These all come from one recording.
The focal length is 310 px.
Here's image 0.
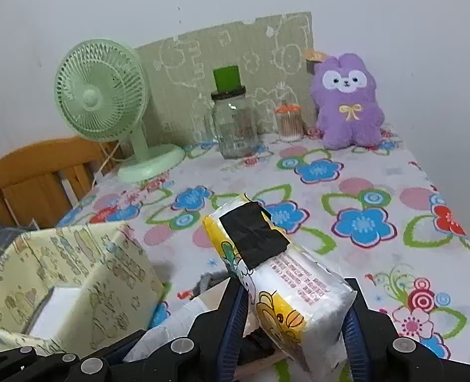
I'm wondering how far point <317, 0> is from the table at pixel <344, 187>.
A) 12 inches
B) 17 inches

B)

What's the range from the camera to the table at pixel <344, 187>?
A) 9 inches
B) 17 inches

B)

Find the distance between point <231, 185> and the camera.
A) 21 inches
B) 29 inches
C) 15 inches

A)

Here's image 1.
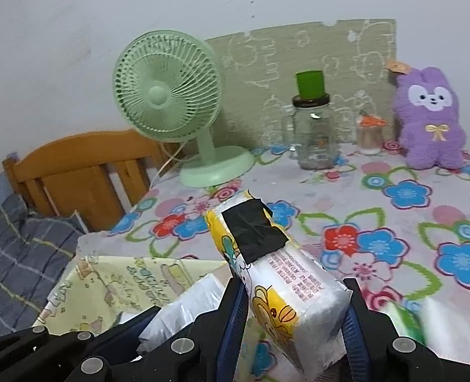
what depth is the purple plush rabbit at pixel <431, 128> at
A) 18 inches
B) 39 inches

A)

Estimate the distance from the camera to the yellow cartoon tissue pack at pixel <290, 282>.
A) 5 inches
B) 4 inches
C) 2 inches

B)

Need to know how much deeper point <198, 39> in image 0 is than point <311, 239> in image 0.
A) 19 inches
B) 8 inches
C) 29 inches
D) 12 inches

D)

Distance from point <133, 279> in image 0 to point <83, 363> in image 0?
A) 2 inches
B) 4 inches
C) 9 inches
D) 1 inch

C)

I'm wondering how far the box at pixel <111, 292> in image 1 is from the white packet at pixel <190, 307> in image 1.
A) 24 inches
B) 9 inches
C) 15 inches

B)

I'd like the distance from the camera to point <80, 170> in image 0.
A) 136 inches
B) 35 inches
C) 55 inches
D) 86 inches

B)

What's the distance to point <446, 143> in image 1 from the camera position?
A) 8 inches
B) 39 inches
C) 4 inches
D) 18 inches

D)

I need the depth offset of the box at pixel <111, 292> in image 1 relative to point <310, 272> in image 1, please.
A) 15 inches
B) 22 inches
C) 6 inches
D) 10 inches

D)

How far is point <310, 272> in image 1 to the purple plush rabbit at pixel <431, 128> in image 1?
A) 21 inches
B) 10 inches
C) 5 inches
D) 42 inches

A)

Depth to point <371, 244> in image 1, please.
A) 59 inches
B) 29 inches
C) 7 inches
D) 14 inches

D)

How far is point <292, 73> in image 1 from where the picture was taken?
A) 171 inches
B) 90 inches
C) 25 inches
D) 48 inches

C)

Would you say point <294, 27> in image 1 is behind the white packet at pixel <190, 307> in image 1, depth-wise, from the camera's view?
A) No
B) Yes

B)

